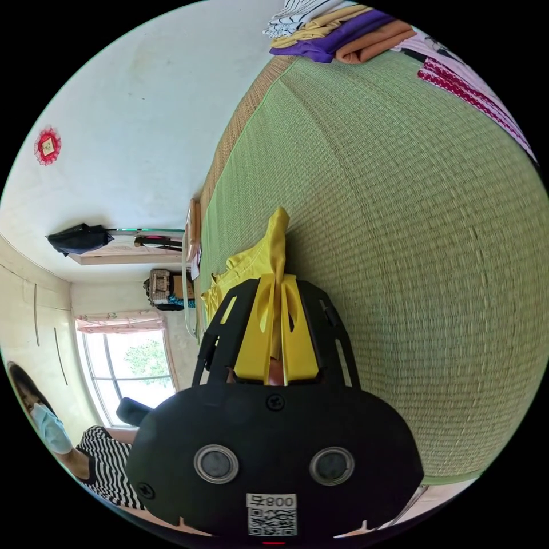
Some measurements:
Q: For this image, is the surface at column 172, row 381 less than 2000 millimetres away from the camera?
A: no
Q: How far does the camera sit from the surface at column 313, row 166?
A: 191 millimetres
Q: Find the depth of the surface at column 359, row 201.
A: 143 millimetres
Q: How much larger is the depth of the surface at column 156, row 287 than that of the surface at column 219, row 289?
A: 1692 millimetres
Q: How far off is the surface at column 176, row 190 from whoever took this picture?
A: 927 millimetres
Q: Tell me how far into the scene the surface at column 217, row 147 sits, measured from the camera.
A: 672 millimetres
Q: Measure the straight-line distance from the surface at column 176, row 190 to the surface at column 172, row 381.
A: 3818 millimetres
